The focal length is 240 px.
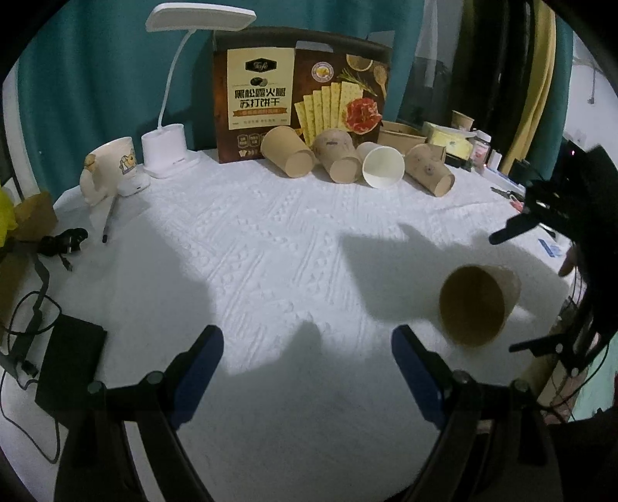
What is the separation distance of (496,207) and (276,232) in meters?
0.48

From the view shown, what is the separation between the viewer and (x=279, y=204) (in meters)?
0.30

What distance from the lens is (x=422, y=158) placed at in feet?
1.16

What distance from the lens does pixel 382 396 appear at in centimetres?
15.1

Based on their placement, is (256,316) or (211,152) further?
(211,152)

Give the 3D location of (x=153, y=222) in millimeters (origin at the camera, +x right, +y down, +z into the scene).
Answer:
(-200, -53, 261)

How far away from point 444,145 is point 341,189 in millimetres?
366

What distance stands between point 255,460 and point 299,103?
47.4 centimetres

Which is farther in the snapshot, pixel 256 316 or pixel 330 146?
pixel 330 146

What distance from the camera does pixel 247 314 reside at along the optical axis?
0.19m

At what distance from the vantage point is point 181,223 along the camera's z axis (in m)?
0.26

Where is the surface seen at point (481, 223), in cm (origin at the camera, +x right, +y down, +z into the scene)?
(30.8, -7.0, 33.1)

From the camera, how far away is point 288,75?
305 mm

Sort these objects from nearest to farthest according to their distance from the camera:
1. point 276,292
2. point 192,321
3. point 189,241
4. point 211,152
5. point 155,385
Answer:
point 155,385, point 192,321, point 276,292, point 189,241, point 211,152

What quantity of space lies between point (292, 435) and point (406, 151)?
586 millimetres

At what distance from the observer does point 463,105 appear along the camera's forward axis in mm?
838

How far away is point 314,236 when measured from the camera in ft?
0.87

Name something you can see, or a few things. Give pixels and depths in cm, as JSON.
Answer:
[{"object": "brown-and-cream cracker box", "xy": [299, 96], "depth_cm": 34.0}, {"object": "white embossed table cover", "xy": [270, 239], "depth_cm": 25.6}]
